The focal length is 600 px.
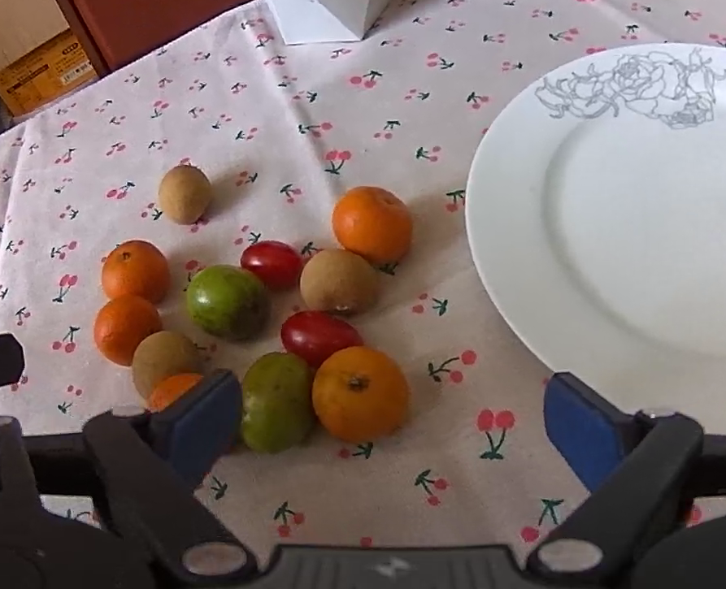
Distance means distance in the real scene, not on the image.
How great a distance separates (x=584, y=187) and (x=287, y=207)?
13.5 cm

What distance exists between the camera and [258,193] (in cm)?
29.1

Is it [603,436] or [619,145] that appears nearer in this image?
[603,436]

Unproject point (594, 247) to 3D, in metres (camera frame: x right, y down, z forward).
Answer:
(0.089, -0.017, 0.222)

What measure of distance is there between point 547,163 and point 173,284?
175 millimetres

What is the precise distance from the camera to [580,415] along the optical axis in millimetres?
110

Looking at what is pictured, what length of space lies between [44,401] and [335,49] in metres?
0.266

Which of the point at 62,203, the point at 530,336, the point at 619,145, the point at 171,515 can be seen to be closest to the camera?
the point at 171,515

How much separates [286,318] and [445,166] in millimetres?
105

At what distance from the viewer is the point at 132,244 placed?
256 millimetres

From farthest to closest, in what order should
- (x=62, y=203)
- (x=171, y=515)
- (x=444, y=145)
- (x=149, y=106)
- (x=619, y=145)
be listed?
1. (x=149, y=106)
2. (x=62, y=203)
3. (x=444, y=145)
4. (x=619, y=145)
5. (x=171, y=515)

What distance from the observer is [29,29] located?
46.8 cm

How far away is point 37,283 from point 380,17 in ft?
0.888

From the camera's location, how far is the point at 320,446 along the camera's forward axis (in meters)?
0.209

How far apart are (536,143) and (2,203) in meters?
0.329

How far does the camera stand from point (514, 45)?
31.8cm

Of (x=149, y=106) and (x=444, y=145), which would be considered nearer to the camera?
(x=444, y=145)

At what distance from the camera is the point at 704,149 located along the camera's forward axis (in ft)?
0.765

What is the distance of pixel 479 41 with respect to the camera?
1.070 feet

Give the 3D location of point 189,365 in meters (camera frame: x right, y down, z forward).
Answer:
(-0.065, 0.027, 0.222)

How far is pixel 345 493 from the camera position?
7.73 inches

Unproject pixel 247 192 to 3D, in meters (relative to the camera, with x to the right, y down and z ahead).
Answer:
(-0.058, -0.050, 0.295)

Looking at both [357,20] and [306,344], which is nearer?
[306,344]
